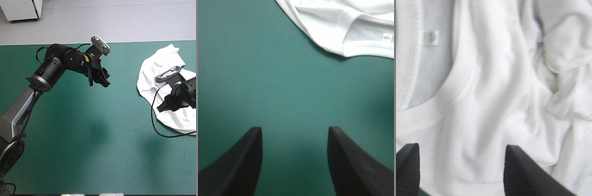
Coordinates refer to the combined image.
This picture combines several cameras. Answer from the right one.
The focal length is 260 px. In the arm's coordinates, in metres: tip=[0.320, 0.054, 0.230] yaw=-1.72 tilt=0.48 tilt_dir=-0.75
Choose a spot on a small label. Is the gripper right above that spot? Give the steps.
Small label: pixel (429, 35)
Where the gripper would land: (419, 129)
Offset right in the picture: about 0.006 m
Offset up in the picture: about 0.092 m
Picture right, in the arm's axes = (cos(yaw), sin(yaw)) = (cos(-1.72), sin(-1.72)) = (-0.149, -0.989)
Picture up, in the arm's axes = (-sin(yaw), cos(yaw)) = (0.989, -0.149)
Move = offset right * picture right + offset up * picture up = 0.006 * (-0.149, -0.989) + 0.092 * (0.989, -0.149) = (0.090, -0.020) m
Goal = tip + move = (0.320, 0.054) + (0.090, -0.020) = (0.410, 0.034) m
Length of the move = sqrt(0.090^2 + (-0.020)^2) = 0.092 m
Lined up (within 0.02 m)? 0.092 >= 0.02, so no
